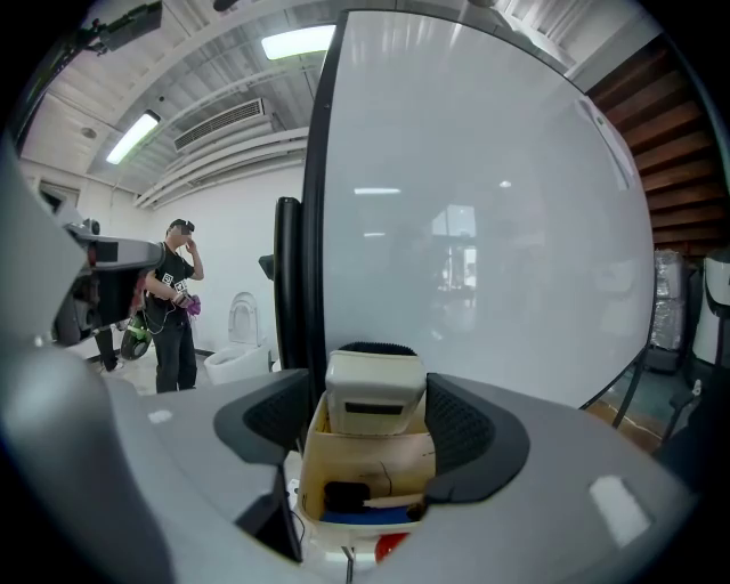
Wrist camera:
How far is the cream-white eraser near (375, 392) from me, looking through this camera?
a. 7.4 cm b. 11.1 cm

a. 7.4 cm

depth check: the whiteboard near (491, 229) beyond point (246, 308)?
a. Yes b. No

b. No

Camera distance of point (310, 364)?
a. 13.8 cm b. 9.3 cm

a. 13.8 cm

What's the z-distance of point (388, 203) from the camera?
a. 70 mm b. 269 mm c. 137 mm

c. 137 mm

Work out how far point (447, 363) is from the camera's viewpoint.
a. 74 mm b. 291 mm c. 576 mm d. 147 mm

d. 147 mm

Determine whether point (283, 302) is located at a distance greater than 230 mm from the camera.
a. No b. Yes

a. No

